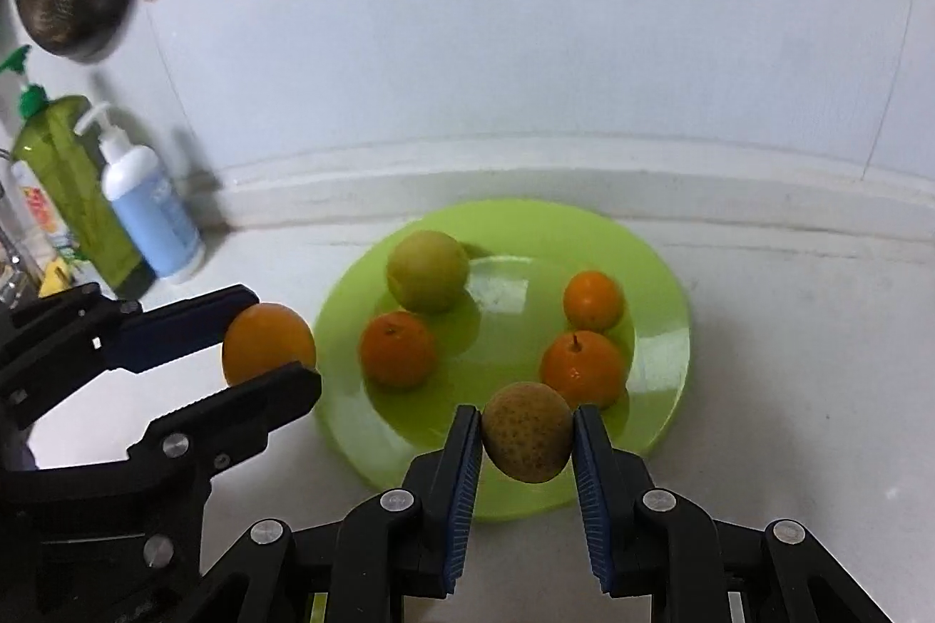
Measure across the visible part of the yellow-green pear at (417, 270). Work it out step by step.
Real size ≈ 4.9 cm
Edges: (387, 264), (467, 280)
Size in pixels = √((467 - 387)² + (280 - 264)²) = 82 px
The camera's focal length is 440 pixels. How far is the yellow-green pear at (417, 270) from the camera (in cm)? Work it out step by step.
Distance from the camera = focal length × real size / size in pixels = 440 × 4.9 / 82 = 26.3 cm
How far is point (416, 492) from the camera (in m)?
0.08
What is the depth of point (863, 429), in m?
0.20
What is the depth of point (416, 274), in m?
0.24
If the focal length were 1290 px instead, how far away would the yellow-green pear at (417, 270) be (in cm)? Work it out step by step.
Distance from the camera = focal length × real size / size in pixels = 1290 × 4.9 / 82 = 77.1 cm
